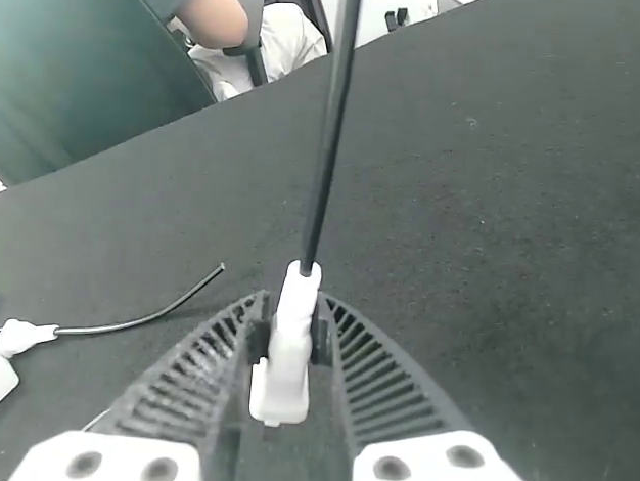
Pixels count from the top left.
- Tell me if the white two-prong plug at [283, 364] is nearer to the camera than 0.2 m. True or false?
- true
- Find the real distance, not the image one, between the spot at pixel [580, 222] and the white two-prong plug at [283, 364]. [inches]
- Somewhere around 6.1 in.
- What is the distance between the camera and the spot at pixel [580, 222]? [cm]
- The camera is 20.4 cm from the spot at pixel [580, 222].
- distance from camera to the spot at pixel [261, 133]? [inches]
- It's 13.2 in away.
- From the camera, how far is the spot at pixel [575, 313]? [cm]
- I'd estimate 18.0 cm.
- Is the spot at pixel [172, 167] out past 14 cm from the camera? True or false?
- true
